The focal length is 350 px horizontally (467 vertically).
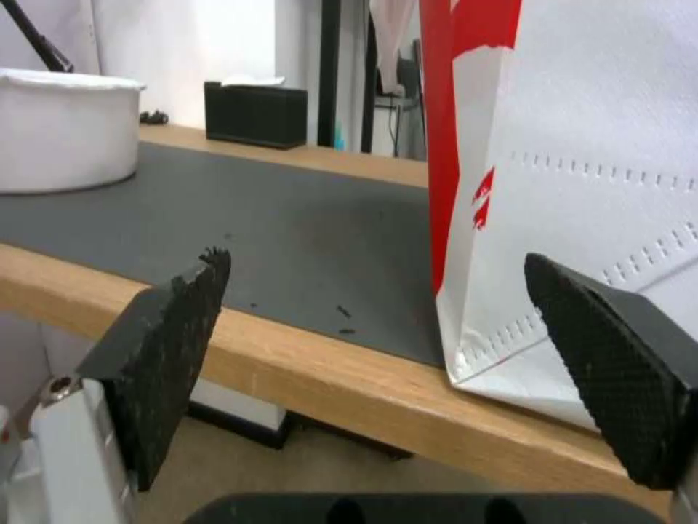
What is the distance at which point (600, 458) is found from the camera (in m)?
0.190

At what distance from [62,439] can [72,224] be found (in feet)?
1.282

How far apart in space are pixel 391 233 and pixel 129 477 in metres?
0.352

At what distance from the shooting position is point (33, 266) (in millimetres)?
303

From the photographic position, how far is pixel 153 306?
0.299 ft

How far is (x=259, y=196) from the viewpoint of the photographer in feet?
1.578

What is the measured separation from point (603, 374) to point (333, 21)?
0.991 meters

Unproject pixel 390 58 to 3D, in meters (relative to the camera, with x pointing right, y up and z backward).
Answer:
(0.035, 0.137, -0.319)

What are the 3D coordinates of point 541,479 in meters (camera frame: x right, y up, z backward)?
(0.107, -0.091, -0.197)

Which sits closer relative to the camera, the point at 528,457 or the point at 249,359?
the point at 528,457

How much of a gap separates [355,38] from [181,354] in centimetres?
144.5

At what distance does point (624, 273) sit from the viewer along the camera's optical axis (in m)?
0.162

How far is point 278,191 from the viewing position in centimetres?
51.4

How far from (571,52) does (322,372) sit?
0.183 m

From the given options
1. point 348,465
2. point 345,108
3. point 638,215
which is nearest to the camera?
point 638,215

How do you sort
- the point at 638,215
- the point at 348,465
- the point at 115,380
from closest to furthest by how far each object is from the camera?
1. the point at 115,380
2. the point at 638,215
3. the point at 348,465

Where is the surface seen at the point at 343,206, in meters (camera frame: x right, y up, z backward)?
(-0.010, 0.056, -0.474)

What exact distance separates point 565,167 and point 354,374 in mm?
145

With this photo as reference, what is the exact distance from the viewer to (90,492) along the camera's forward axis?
59 millimetres

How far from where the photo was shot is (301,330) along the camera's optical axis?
0.257 m

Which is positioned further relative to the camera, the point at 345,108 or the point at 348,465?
the point at 345,108

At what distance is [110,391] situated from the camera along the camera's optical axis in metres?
0.072

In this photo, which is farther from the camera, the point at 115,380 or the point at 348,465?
the point at 348,465
